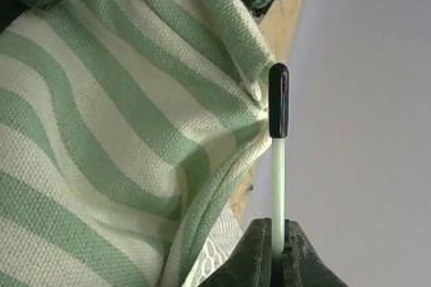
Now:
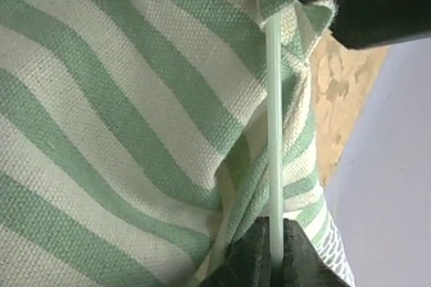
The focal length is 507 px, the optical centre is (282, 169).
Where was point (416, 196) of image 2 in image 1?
[338, 171]
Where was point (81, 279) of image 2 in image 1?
moved
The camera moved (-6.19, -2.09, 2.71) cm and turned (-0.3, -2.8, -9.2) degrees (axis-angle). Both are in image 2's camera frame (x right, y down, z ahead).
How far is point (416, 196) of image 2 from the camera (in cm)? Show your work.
Match in image 1: (338, 171)
Lens distortion: small
Without the rotation = (338, 171) rotated by (0.3, 2.8, 9.2) degrees = (362, 179)
Disparity in x = 362 - 416 = -54 px
Pixels from centre = 362 - 282 = 80 px
Depth = (focal length * move right - pixels from centre * move ahead) / disparity = (507 * (-6.19) - 80 * 2.71) / (-54) = (-3138.33 - 216.8) / (-54) = -3355.13 / (-54) = 62.1 cm
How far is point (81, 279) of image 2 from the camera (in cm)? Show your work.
Match in image 1: it moved, so can't triangulate
Estimated depth ~ 9.6 cm
